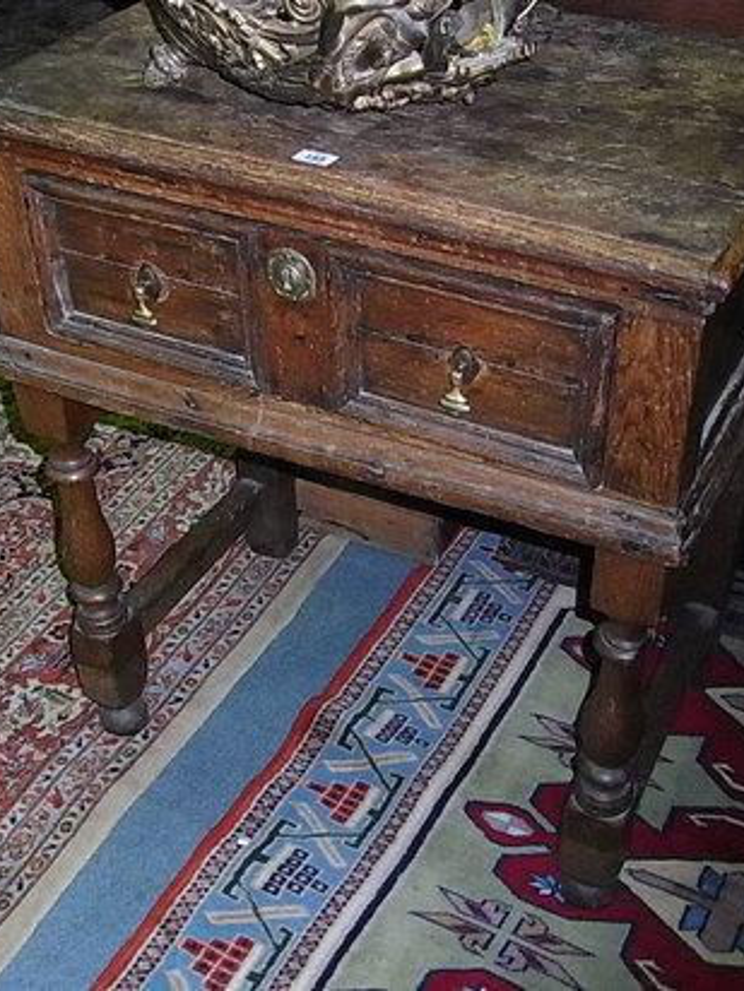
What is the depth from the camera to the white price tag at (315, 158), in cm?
137.2
